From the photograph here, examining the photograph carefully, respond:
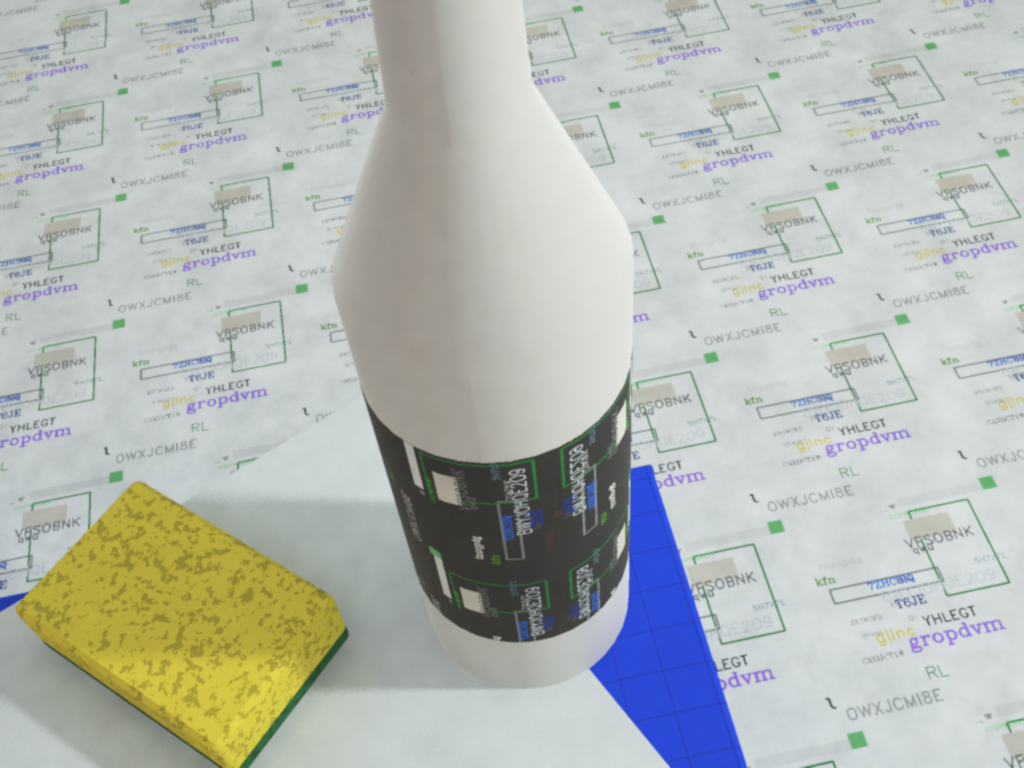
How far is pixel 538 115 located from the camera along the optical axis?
250 mm

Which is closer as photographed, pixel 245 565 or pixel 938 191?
pixel 245 565

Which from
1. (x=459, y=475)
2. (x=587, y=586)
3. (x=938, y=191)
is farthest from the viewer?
(x=938, y=191)

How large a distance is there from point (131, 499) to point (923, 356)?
3.441 feet

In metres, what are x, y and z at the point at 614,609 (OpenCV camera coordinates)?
(0.036, 0.079, 0.404)

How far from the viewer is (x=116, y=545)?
43.0cm

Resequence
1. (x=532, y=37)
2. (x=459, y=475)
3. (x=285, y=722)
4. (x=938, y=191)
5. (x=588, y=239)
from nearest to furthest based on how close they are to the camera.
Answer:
(x=588, y=239) → (x=459, y=475) → (x=285, y=722) → (x=938, y=191) → (x=532, y=37)

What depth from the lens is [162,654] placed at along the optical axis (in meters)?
0.403

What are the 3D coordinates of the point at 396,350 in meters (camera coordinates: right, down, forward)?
(-0.027, -0.008, 0.271)

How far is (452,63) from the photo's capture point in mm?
225

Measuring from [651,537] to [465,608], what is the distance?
10.4 centimetres

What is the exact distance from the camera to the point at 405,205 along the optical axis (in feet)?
0.826

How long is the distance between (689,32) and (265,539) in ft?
4.527

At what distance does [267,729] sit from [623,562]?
13.9 centimetres

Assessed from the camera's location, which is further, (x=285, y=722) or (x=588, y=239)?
(x=285, y=722)

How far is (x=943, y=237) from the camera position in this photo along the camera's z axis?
4.590 ft

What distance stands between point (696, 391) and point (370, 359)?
103.6cm

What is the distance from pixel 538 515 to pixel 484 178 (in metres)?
0.111

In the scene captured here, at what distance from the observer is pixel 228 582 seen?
1.370 ft

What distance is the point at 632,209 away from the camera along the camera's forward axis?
1.466 m

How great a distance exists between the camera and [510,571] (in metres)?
0.345

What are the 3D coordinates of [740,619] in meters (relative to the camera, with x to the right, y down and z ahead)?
(0.222, 0.228, 1.124)

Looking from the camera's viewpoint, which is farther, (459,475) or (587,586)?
(587,586)
